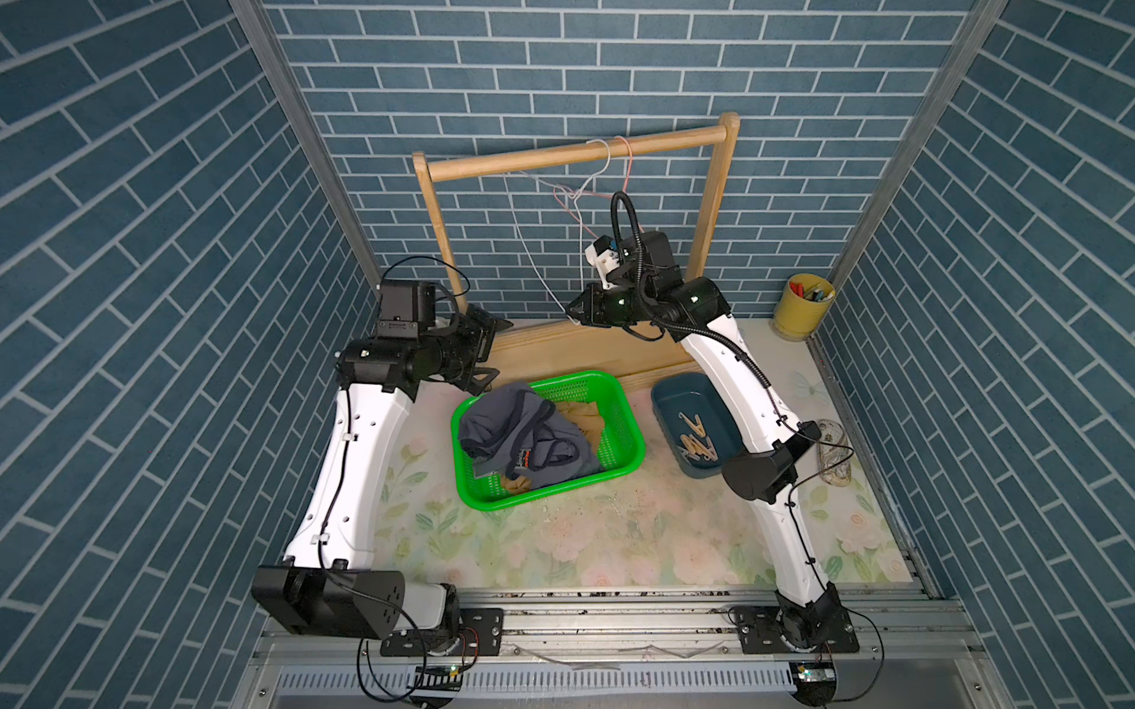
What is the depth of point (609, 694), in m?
0.701
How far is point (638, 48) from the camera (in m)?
0.760
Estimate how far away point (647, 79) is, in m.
0.798
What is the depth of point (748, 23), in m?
0.734
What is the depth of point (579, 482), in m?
0.836
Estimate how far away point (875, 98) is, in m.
0.827
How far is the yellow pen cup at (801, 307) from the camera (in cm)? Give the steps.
Real size ≈ 12.1 cm
Edges: (779, 296), (823, 318)
Size in pixels = √((823 - 779)² + (318 - 296)²) = 49 px
Focal length ≈ 440 px
Distance = focal length × real size / size in pixels = 440 × 12.1 / 49 = 108.7 cm
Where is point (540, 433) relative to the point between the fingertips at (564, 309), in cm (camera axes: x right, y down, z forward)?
-5.3, 23.4, 9.6
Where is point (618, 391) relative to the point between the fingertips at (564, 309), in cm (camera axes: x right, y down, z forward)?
10.9, 15.9, 20.9
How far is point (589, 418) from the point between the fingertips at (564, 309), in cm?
31.2
